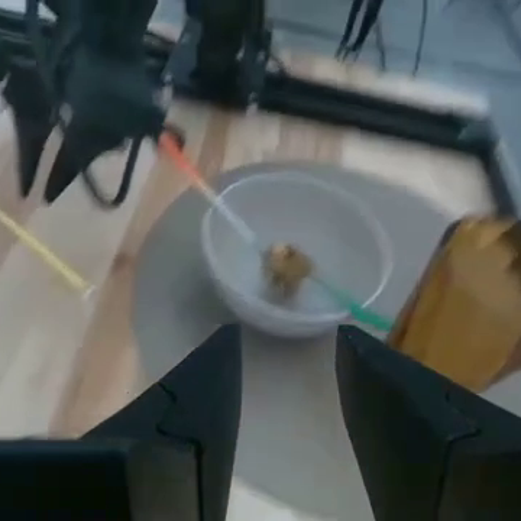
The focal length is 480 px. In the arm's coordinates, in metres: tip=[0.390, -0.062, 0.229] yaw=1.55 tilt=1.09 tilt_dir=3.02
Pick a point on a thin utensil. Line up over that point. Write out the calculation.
Thin utensil: at (259, 238)
Spot straight below the gripper: below the image
Error right in the image ≈ 0.043 m
Error up in the image ≈ 0.248 m
Image right, in the arm's axes = (cos(yaw), sin(yaw)) = (cos(1.55), sin(1.55)) = (0.021, 1.000)
Image up, in the arm's axes = (-sin(yaw), cos(yaw)) = (-1.000, 0.021)
Move = error right × image right + error up × image up = 0.043 × (0.021, 1.000) + 0.248 × (-1.000, 0.021) = (-0.247, 0.048) m
New position = tip + move = (0.390, -0.062) + (-0.247, 0.048) = (0.143, -0.014) m
Length of the move = √((-0.247)² + 0.048²) = 0.252 m
Already lined up (within 0.02 m)? 0.252 ≥ 0.02, so no
